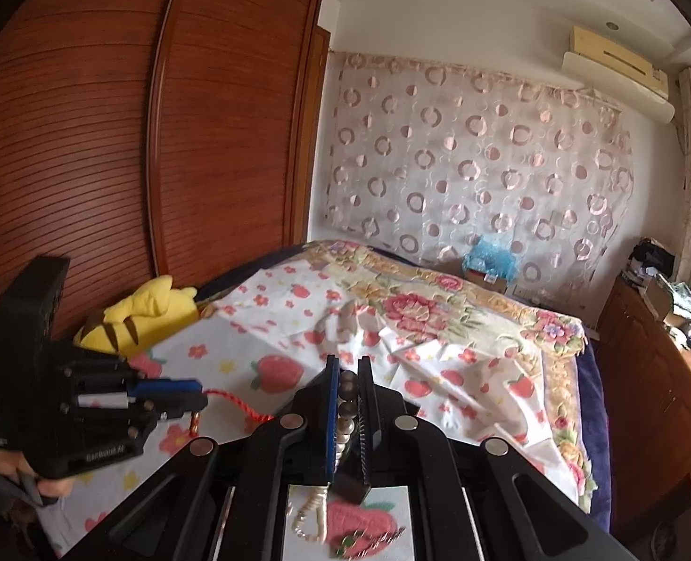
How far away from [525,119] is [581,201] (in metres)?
0.656

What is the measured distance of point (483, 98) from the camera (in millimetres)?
1508

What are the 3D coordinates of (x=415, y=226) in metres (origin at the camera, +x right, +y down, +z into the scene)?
(0.521, -0.401, 2.092)

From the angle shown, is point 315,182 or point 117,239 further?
point 315,182

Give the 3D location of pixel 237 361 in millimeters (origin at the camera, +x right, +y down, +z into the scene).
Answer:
(-169, 125, 420)

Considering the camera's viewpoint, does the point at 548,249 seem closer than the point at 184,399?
No

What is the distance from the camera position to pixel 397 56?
1650 millimetres

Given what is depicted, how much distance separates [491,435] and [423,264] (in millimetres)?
1746

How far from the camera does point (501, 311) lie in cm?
117.0

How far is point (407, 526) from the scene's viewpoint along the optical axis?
0.714 feet

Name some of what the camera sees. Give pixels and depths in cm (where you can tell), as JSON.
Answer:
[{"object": "wooden wardrobe", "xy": [114, 141]}, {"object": "red cord", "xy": [242, 406]}, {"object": "pearls", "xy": [348, 417], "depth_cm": 10.6}]

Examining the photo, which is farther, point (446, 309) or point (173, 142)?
point (446, 309)

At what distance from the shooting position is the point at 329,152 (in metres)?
2.200

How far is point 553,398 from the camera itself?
719 millimetres

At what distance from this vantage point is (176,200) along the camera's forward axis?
830 mm

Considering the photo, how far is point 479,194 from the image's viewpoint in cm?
178.7

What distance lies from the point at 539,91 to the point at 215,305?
2.183 m

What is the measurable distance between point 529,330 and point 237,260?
1.304 m
